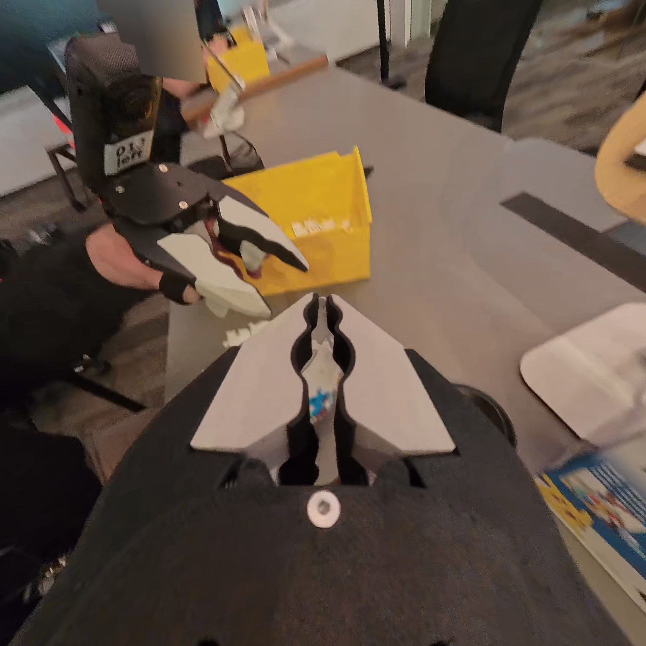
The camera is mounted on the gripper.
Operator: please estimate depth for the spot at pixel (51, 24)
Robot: It's 2.20 m away.
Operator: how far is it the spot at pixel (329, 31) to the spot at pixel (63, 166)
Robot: About 3.82 m.
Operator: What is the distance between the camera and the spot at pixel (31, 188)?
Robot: It's about 3.73 m away.
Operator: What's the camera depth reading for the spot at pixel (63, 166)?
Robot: Estimated at 3.43 m.
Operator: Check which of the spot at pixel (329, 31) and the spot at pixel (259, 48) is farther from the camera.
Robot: The spot at pixel (329, 31) sits farther back.
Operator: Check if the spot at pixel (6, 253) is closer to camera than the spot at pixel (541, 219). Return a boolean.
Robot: False
